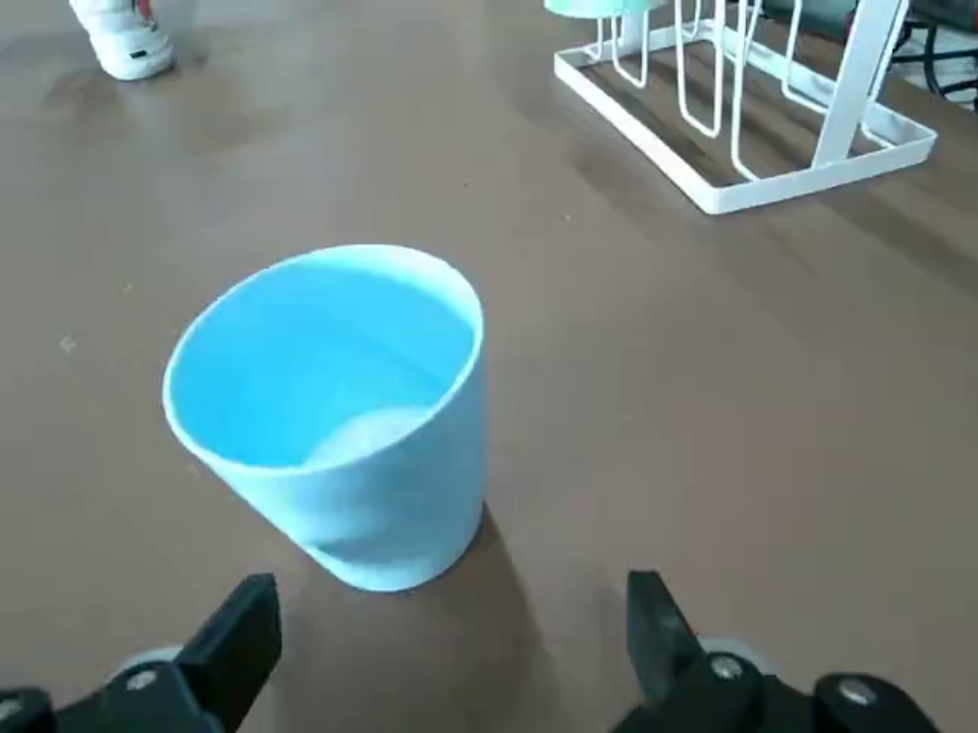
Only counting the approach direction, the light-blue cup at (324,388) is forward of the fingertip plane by 1.6 inches.
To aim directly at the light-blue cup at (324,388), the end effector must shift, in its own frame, up.
